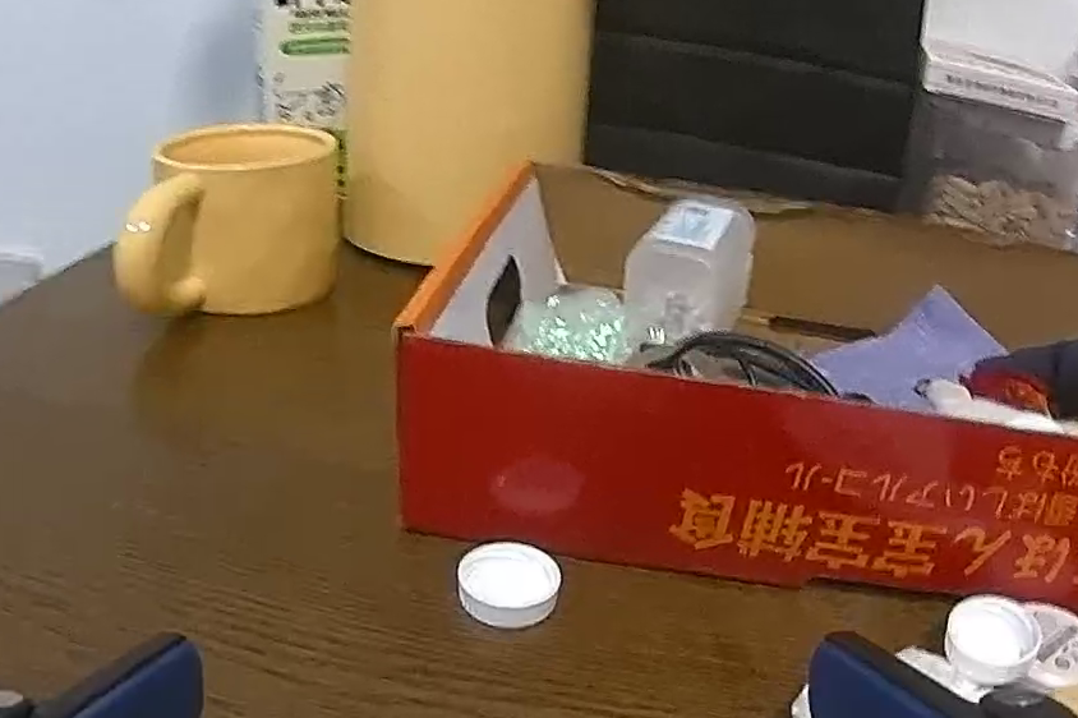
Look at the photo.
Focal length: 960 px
> Hey, which is nearer the camera, the white cap or the worktop?
The white cap sits closer.
> the white cap broader than 5cm
no
> Give me the depth of the red box.
26.9cm, roughly.
> How much distance lies between the worktop near (30,449) and the white cap near (508,583), point to point?
About 19.8cm apart.
